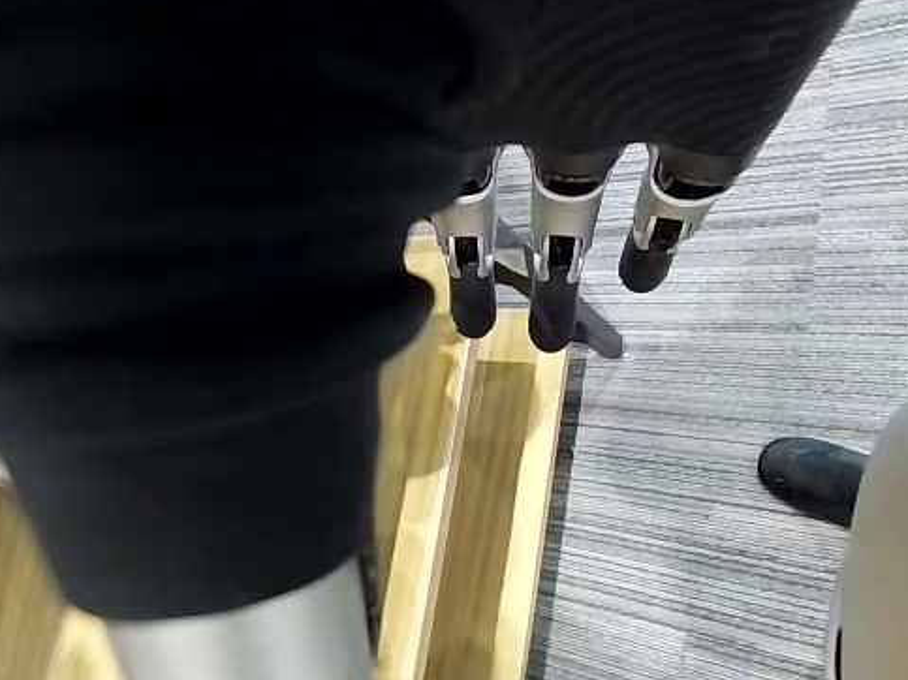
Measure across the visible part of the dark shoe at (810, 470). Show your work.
Real span ≈ 6.4 cm
Endpoints: (799, 510), (819, 439)
Apparent span = √((819 - 799)² + (510 - 439)²) = 74 px
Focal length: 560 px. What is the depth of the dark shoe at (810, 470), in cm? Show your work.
Distance = focal length · real span / apparent span = 560 · 6.4 / 74 = 48.4 cm
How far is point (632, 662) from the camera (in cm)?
53.5
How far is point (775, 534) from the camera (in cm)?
50.6
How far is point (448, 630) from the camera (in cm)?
50.8
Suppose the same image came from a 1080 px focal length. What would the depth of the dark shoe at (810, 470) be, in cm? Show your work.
Distance = focal length · real span / apparent span = 1080 · 6.4 / 74 = 93.4 cm
